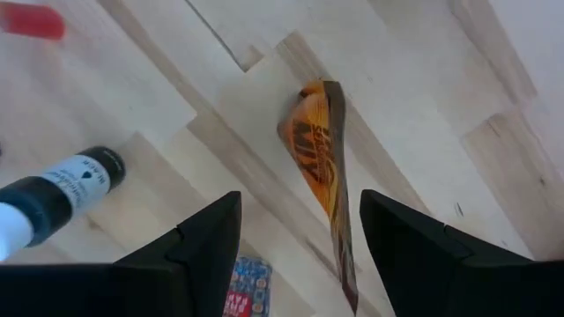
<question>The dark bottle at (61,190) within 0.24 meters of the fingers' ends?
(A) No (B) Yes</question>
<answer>(B) Yes</answer>
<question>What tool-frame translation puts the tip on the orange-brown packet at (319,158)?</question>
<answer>0.009 meters right, then 0.004 meters up, then 0.039 meters forward</answer>
